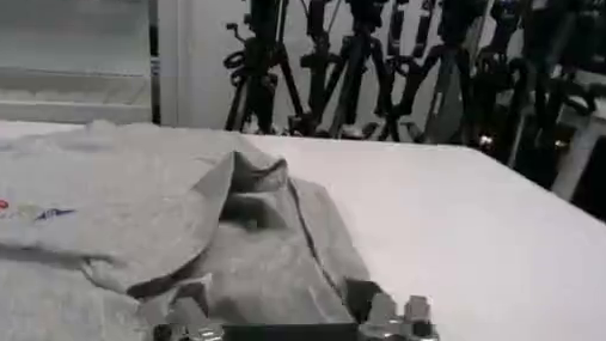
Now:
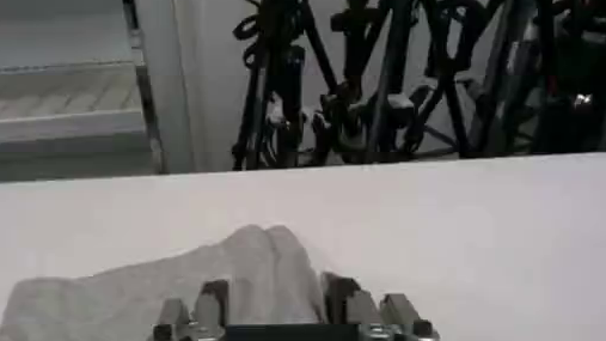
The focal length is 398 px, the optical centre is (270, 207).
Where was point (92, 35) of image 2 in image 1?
[107, 86]
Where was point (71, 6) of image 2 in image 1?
[90, 64]
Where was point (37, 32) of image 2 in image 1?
[61, 80]
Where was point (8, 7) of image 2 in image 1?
[38, 60]
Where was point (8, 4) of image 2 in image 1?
[39, 57]
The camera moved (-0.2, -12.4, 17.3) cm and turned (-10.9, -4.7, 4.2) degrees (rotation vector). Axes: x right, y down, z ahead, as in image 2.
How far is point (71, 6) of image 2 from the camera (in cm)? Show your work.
Same point in image 1: (90, 64)
Lens distortion: small
Corrected for the turn = (90, 64) rotated by (10.9, 4.7, -4.2) degrees = (101, -8)
Shift in x = 101 - 71 = 30 px
Pixels from centre = 101 - 270 = -169 px
Depth = (focal length * move right - pixels from centre * move ahead) / shift = (398 * (-0.2) - (-169) * 17.3) / 30 = (-79.6 - (-2923.7)) / 30 = 2844.1 / 30 = 94.8 cm
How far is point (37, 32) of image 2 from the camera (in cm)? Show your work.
Same point in image 1: (61, 80)
Lens distortion: small
Corrected for the turn = (61, 80) rotated by (10.9, 4.7, -4.2) degrees = (75, 13)
Shift in x = 75 - 37 = 38 px
Pixels from centre = 75 - 270 = -195 px
Depth = (focal length * move right - pixels from centre * move ahead) / shift = (398 * (-0.2) - (-195) * 17.3) / 38 = (-79.6 - (-3373.5)) / 38 = 3293.9 / 38 = 86.7 cm
